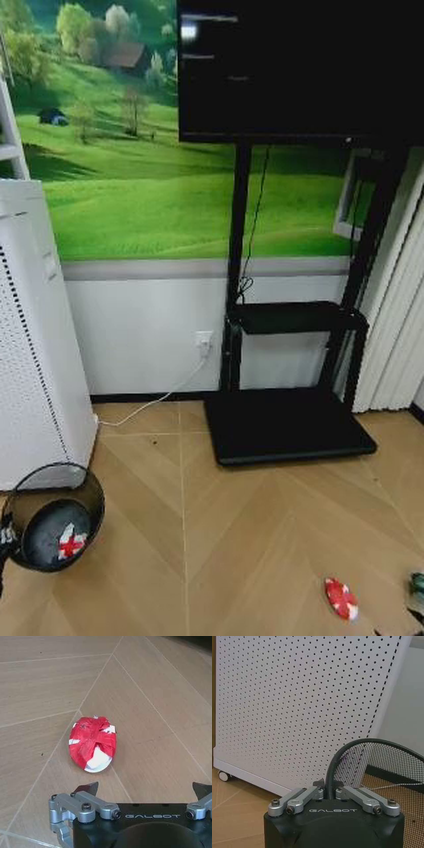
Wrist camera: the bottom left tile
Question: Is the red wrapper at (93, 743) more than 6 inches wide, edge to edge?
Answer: No.

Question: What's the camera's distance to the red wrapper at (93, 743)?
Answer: About 27.1 centimeters.

